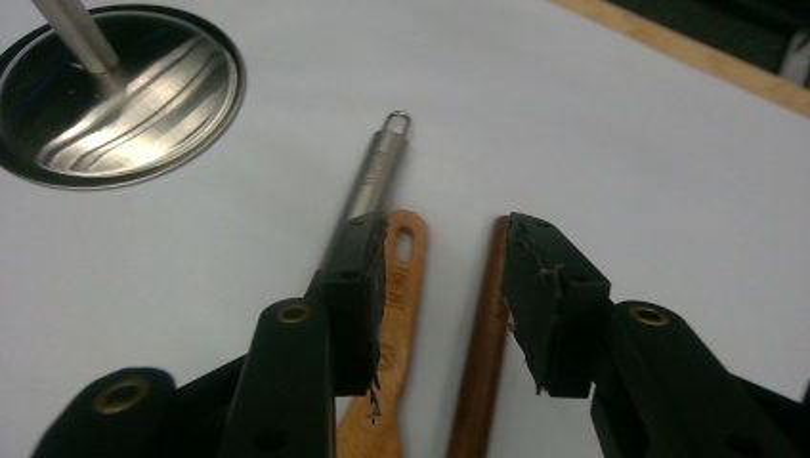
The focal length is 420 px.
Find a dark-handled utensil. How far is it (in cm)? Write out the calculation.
Location: (488, 315)
Endpoints: (471, 335), (505, 341)
Apparent span = sqrt((505 - 471)^2 + (341 - 335)^2) = 35 px
Actual span ≈ 1.6 cm
Distance from the camera = focal length * actual span / apparent span = 420 * 1.6 / 35 = 19.2 cm
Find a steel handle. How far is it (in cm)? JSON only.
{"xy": [377, 176], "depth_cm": 22.4}
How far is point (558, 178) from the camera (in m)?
0.251
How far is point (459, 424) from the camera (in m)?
0.173
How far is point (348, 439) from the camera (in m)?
0.173
